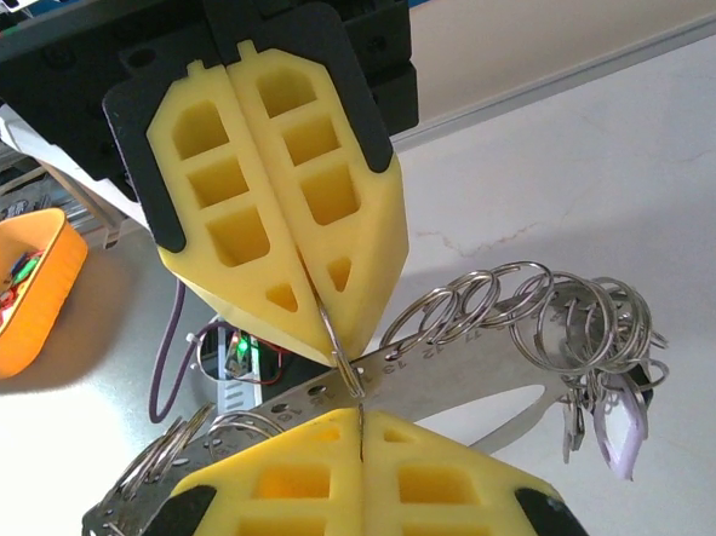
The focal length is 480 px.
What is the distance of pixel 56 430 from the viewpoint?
0.51m

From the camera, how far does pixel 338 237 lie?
90 millimetres

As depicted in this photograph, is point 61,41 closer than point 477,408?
Yes

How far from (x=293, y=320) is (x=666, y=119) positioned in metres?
0.59

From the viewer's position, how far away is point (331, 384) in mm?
110

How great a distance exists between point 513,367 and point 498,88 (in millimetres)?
679

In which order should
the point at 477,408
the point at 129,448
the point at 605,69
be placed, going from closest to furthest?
the point at 477,408 < the point at 129,448 < the point at 605,69

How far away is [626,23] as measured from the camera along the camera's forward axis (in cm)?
67.5

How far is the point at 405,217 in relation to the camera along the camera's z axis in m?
0.10

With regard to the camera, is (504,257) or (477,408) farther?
(504,257)

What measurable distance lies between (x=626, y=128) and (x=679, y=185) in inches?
4.03

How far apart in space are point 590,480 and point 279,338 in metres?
0.33

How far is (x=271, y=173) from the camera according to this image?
0.304ft

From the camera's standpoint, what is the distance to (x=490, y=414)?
386mm

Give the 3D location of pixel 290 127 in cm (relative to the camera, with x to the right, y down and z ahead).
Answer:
(-1.3, -2.8, 9.3)

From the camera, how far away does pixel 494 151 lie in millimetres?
575

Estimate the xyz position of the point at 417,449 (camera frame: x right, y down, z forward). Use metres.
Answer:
(0.009, 0.028, 0.075)

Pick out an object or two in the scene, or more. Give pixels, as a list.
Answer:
- keyring [339,358]
